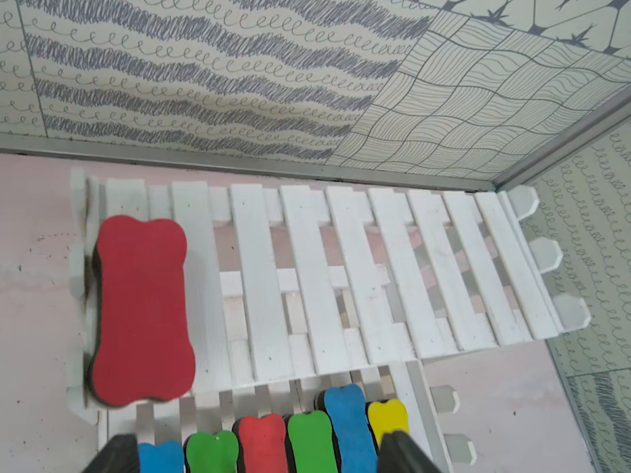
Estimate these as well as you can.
Query: What distance is the spot at pixel <520, 434> from the camera at? In inches, please. Use a full sentence.
Result: From the viewpoint of this photo, the spot at pixel <520, 434> is 23.3 inches away.
Query: So is the spot at pixel <165, 308> further from the camera than 3 inches, would you say? Return a boolean.
Result: true
Query: Of the two, the spot at pixel <419, 171> and the spot at pixel <546, 23>, which one is farther back? Use a full sentence.
Result: From the camera's viewpoint, the farther of the spot at pixel <419, 171> and the spot at pixel <546, 23> is the spot at pixel <419, 171>.
